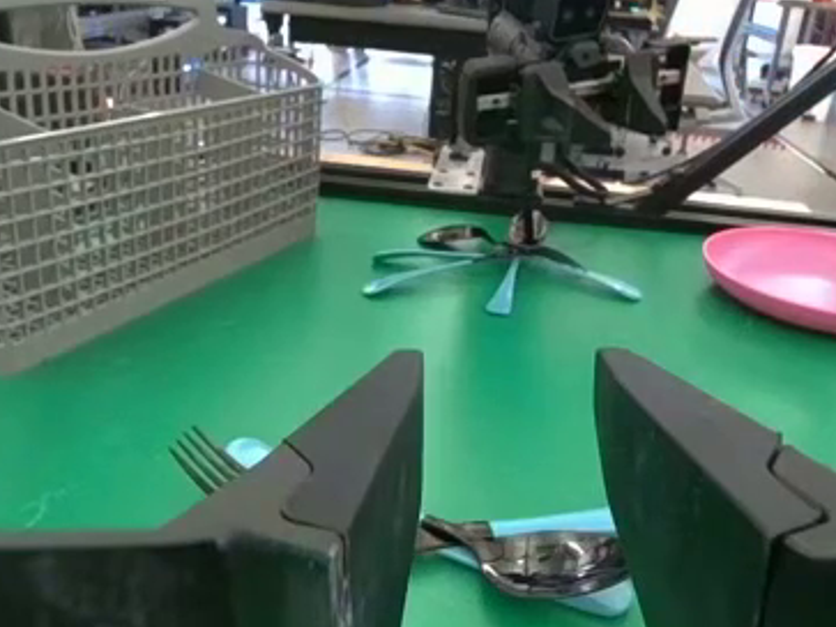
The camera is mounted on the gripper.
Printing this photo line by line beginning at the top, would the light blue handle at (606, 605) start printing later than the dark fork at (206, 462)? yes
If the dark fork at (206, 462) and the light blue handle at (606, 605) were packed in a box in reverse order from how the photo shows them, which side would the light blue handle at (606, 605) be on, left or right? left
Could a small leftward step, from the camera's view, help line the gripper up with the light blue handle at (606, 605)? no
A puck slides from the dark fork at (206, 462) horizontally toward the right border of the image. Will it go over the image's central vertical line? yes
